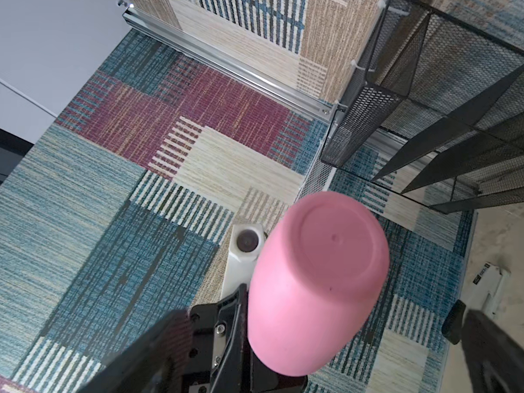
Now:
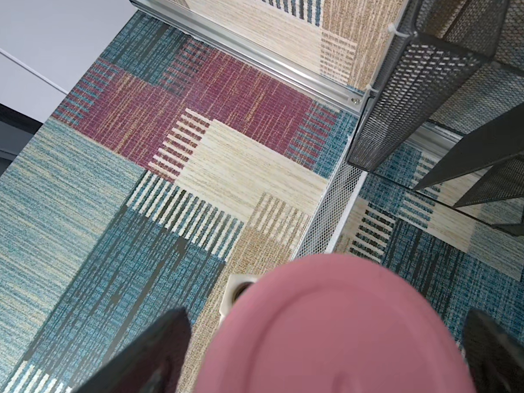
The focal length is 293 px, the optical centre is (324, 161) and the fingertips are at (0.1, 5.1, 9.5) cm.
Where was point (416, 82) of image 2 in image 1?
[368, 106]
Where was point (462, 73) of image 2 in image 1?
[393, 104]
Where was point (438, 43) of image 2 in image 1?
[377, 87]
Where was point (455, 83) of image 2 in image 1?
[390, 108]
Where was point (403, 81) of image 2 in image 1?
[361, 104]
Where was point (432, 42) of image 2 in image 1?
[374, 87]
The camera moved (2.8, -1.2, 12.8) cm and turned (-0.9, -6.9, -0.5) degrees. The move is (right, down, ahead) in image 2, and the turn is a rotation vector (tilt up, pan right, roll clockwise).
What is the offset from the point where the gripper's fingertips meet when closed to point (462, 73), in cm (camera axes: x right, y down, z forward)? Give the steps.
Match in image 1: (393, 104)
Lens distortion: small
Corrected for the turn = (393, 104) rotated by (0.9, 6.9, 0.5) degrees = (432, 98)
Parallax in x = 432 − 462 = -30 px
Pixels from centre = 432 − 324 = 108 px
Depth = (focal length × move right − pixels from centre × move ahead) ÷ parallax = (293 × 2.8 − 108 × 12.8) ÷ (-30) = (820.4 − 1382.4) ÷ (-30) = -562 ÷ (-30) = 18.7 cm
Right of the camera ≈ 8.8 cm
Down from the camera ≈ -5.2 cm
From the fingertips = (right, down, depth) − fingertips = (8.8, -5.2, 18.7) − (0.1, 5.1, 9.5) = (8.7, -10.3, 9.2) cm
Between the fingers? no
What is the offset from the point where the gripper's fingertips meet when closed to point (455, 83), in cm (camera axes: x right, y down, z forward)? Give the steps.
Match in image 1: (390, 108)
Lens distortion: small
Corrected for the turn = (390, 108) rotated by (0.9, 6.9, 0.5) degrees = (429, 102)
Parallax in x = 429 − 455 = -26 px
Pixels from centre = 429 − 324 = 105 px
Depth = (focal length × move right − pixels from centre × move ahead) ÷ parallax = (293 × 2.8 − 105 × 12.8) ÷ (-26) = (820.4 − 1344) ÷ (-26) = -523.6 ÷ (-26) = 20.1 cm
Right of the camera ≈ 8.9 cm
Down from the camera ≈ -5.0 cm
From the fingertips = (right, down, depth) − fingertips = (8.9, -5.0, 20.1) − (0.1, 5.1, 9.5) = (8.8, -10.1, 10.6) cm
Between the fingers? no
